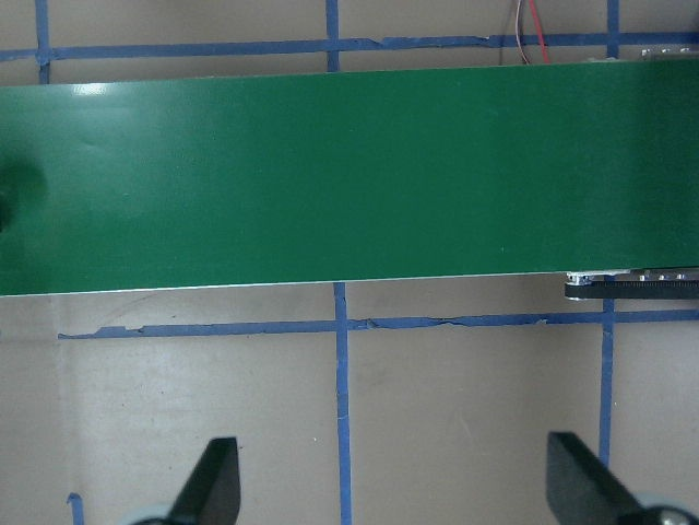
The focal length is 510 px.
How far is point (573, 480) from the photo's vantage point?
127mm

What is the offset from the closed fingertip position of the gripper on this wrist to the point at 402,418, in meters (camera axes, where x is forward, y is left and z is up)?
(0.301, -0.034, -0.084)

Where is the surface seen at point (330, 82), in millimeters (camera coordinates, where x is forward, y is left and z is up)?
(360, 15, 128)

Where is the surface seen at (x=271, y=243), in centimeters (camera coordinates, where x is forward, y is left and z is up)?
(37.1, 5.9, 1.4)

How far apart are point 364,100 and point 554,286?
236mm

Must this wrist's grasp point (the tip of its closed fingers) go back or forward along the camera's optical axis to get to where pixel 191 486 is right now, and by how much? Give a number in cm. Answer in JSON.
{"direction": "back", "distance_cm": 4.3}

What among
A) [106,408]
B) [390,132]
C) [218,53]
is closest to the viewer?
[390,132]

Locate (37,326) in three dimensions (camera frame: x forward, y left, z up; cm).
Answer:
(44.8, 27.8, -5.6)

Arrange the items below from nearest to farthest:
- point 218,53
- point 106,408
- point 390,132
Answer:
point 390,132 < point 218,53 < point 106,408

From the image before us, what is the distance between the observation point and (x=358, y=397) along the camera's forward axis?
1.505ft

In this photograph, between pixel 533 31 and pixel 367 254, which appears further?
pixel 533 31

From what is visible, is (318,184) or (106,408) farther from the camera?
(106,408)

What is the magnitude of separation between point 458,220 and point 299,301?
16.0 centimetres

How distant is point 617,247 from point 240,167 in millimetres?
282

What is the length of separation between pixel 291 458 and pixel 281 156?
10.78 inches

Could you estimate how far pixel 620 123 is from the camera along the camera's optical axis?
36.5 cm

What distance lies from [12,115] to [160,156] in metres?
0.109

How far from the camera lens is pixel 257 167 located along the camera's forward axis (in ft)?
1.201

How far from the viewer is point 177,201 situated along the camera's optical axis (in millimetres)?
367

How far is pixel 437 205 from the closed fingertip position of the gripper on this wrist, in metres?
0.237

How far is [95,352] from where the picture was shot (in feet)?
1.481

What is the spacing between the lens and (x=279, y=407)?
0.459 m

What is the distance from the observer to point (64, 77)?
42.3 centimetres

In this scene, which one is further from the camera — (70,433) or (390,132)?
(70,433)

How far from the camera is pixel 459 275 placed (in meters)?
0.374

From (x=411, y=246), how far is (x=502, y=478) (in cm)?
25.2

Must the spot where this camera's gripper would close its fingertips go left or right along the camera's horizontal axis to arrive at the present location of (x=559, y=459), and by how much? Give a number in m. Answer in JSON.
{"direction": "right", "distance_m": 0.044}
